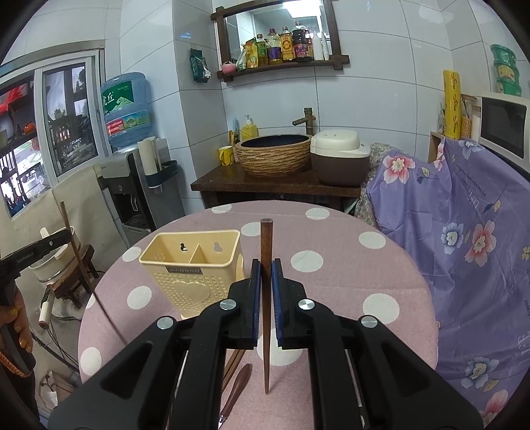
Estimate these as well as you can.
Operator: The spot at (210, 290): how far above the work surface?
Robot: approximately 10.2 centimeters
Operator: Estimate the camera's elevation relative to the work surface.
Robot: approximately 31.2 centimeters
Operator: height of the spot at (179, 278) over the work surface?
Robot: approximately 12.6 centimeters
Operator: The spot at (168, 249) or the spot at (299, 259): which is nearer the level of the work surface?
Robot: the spot at (299, 259)
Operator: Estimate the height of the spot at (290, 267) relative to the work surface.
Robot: approximately 0.0 centimeters
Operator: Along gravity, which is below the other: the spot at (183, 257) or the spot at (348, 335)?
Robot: the spot at (183, 257)
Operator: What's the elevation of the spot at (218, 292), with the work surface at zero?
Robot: approximately 9.8 centimeters
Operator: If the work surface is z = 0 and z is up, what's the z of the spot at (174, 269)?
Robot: approximately 14.4 centimeters
